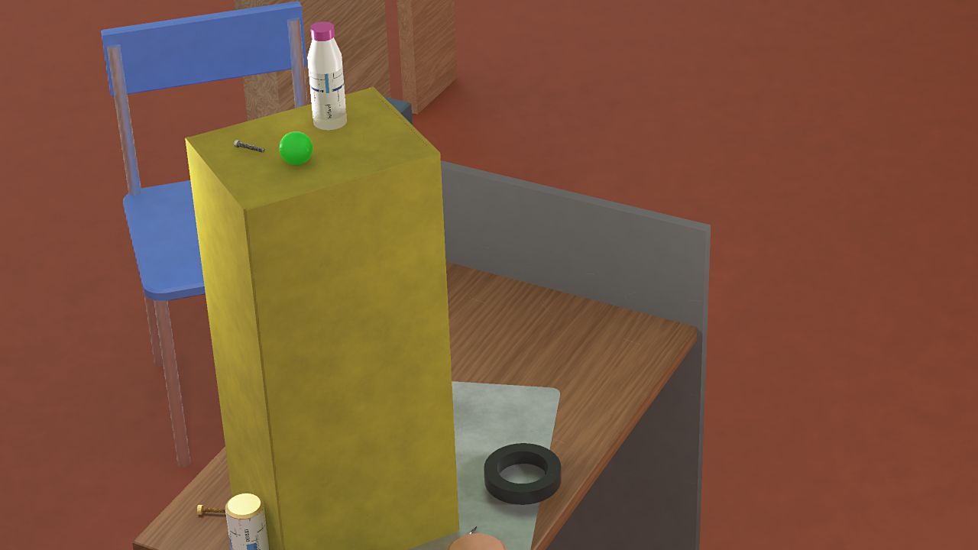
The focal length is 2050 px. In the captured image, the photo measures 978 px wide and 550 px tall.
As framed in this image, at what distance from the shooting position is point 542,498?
9.943 ft

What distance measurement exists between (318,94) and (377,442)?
0.496m

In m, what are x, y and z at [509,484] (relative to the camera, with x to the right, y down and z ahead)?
(0.030, 0.309, 3.030)

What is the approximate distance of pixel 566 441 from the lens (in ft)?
10.337

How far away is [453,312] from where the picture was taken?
3.447m

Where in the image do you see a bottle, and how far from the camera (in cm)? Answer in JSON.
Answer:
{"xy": [326, 78], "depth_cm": 265.0}

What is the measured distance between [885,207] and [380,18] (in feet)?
4.436

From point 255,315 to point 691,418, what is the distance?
1.103m

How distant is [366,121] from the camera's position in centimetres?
270.9

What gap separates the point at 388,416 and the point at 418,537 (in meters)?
0.234

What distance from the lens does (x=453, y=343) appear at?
337.3 centimetres

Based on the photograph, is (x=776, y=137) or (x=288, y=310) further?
(x=776, y=137)

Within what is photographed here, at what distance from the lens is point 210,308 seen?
2823 millimetres

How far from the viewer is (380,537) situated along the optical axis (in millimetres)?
2916

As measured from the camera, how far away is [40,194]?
17.587ft

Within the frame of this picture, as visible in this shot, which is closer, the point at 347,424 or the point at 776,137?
the point at 347,424

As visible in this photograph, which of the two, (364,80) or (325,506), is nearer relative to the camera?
(325,506)

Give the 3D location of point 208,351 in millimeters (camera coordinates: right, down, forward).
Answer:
(-648, 178, 4754)
